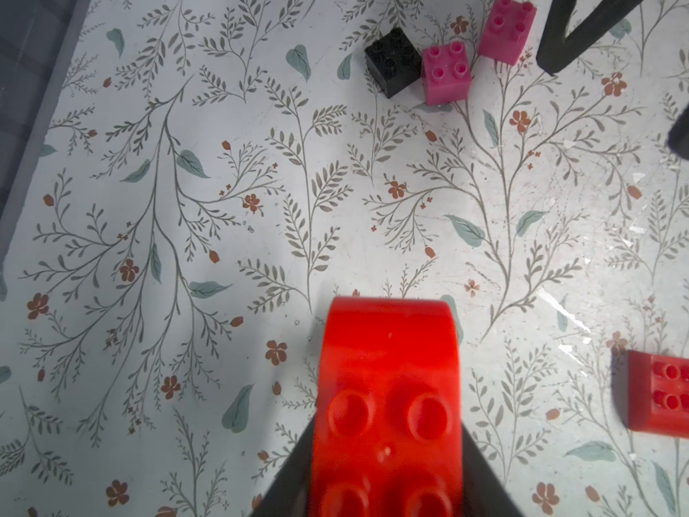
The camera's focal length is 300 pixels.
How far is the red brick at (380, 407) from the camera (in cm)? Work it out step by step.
Actual size ≈ 3.2 cm
Edges: (317, 407), (460, 407)
Size in the image = 460 - 317 = 143 px
Depth = focal length · actual size / size in the image = 300 · 3.2 / 143 = 6.7 cm
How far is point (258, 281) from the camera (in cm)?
22.6
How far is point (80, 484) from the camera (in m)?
0.214
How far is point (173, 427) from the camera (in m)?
0.215
